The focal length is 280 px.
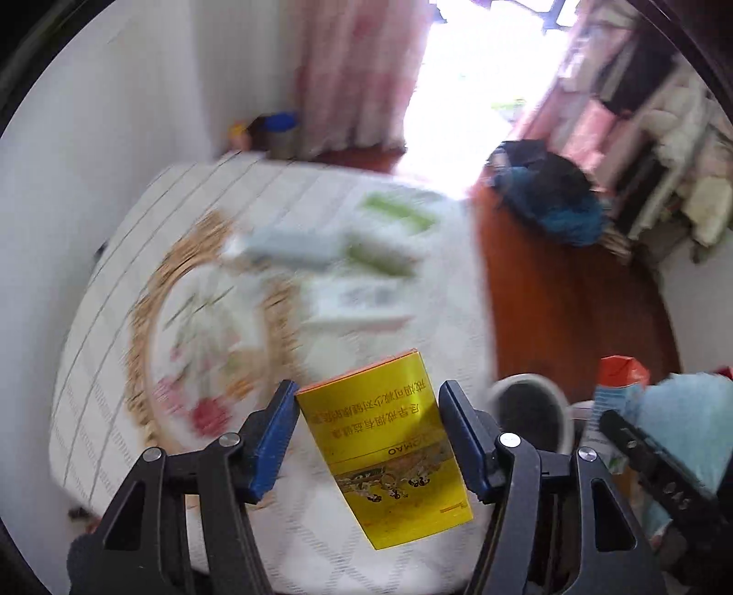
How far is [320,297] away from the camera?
269 mm

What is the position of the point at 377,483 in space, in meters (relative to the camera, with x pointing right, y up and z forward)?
(0.003, -0.072, 0.101)

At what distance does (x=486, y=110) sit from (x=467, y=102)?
18.8 cm

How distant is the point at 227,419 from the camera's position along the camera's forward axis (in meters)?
0.231

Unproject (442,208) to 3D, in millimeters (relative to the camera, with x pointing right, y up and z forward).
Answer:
(113, 160, 410)

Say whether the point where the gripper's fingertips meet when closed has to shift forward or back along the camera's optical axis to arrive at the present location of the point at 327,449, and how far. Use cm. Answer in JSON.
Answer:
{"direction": "back", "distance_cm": 2.7}

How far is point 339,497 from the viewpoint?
8.58 inches

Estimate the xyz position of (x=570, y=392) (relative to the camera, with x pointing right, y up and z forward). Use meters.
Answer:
(0.713, -0.291, 0.784)

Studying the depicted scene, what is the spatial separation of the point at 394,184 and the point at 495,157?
3.714ft

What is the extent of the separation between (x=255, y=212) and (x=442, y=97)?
233.3cm

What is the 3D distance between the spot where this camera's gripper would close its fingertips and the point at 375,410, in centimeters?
2.6

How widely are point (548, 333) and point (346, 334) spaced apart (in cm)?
89.3

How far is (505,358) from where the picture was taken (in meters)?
0.805

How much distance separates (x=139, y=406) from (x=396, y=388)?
28.8 centimetres

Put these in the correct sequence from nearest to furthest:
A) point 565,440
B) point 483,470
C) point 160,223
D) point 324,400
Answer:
point 483,470
point 324,400
point 160,223
point 565,440

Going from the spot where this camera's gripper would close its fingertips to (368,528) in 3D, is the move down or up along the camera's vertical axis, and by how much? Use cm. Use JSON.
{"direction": "down", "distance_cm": 6.4}

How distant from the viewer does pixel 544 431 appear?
502 millimetres

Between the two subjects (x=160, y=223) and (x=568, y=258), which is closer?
(x=160, y=223)

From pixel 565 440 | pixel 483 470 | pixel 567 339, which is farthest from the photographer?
pixel 567 339

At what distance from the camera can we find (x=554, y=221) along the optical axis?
39.33 inches

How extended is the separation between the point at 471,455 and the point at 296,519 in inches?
8.60

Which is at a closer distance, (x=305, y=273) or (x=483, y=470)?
(x=483, y=470)

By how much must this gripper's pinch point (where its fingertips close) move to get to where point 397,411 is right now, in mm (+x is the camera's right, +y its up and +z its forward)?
(11, -4, -26)

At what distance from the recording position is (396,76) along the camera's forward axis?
2.758ft

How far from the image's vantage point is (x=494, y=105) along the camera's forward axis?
184.4 centimetres

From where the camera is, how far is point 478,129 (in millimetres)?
1589

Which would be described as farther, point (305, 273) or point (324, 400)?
point (305, 273)
